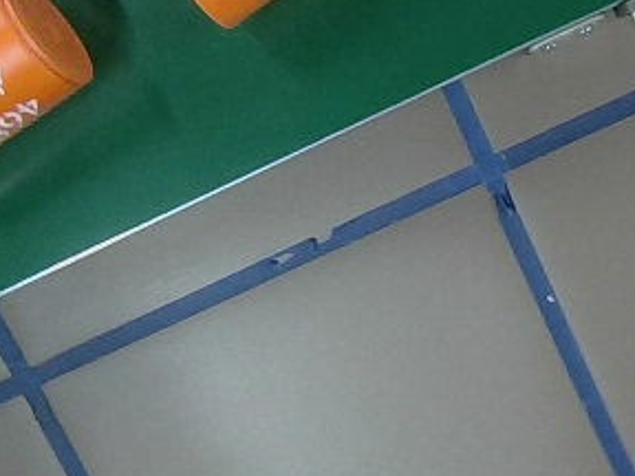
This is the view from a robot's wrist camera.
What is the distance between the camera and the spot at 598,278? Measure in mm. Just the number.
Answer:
466
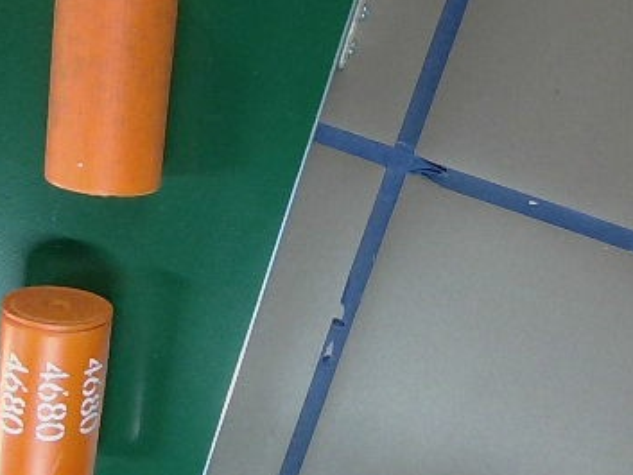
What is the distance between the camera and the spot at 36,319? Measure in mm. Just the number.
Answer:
331
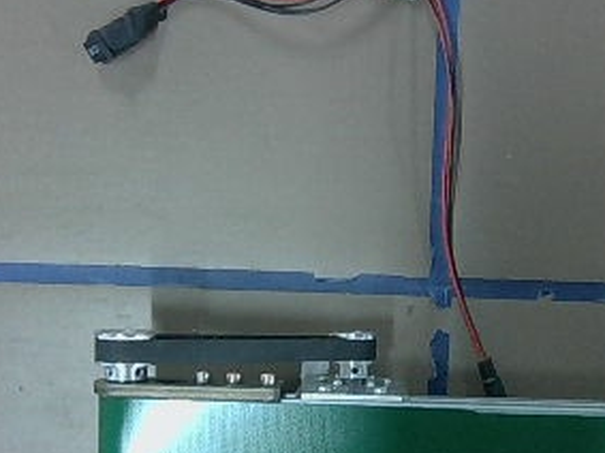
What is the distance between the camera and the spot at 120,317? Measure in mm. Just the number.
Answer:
501
